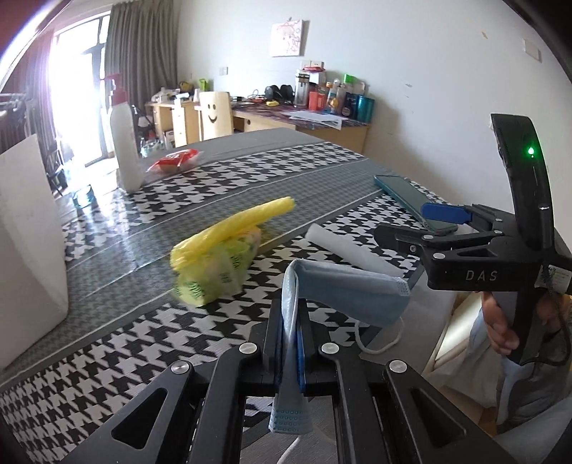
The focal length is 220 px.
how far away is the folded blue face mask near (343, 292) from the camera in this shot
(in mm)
That's 128 millimetres.
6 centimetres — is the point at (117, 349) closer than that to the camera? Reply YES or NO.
NO
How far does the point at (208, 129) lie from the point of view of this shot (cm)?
Estimated at 110.9 centimetres.
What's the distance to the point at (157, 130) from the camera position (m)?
It's roughly 2.082 metres from the lens.
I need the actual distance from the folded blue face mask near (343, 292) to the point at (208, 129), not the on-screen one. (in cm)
Best guess: 132.3 centimetres.
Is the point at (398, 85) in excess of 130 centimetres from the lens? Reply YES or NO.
NO
